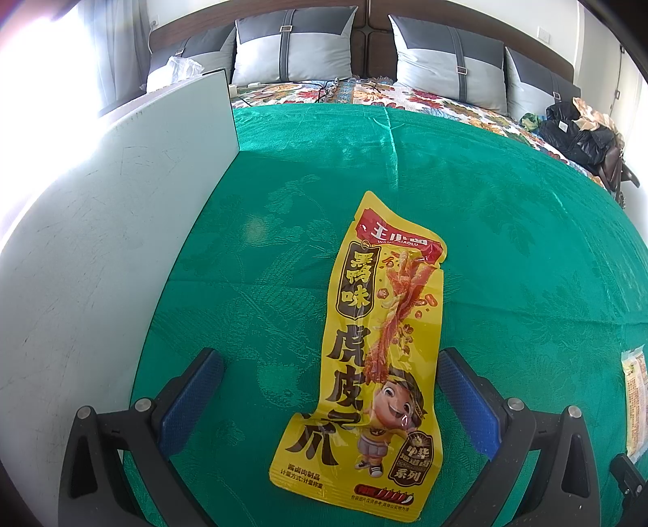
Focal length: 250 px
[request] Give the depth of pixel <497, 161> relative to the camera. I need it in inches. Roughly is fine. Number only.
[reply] 10
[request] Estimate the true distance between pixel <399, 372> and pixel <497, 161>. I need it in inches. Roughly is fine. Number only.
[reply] 12
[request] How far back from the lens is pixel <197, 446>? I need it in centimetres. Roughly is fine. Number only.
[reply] 8
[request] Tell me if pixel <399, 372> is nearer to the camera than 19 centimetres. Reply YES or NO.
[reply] YES
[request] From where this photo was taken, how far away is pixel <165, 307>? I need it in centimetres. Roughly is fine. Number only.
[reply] 13
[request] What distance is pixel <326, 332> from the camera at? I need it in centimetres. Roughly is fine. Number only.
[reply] 11
